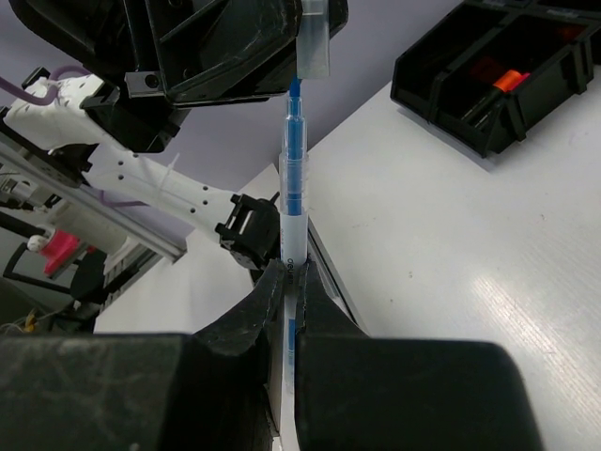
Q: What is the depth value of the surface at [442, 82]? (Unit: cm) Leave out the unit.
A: 50.7
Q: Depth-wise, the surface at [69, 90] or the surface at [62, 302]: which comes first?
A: surface at [69, 90]
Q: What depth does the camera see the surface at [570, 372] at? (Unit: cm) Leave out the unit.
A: 31.5
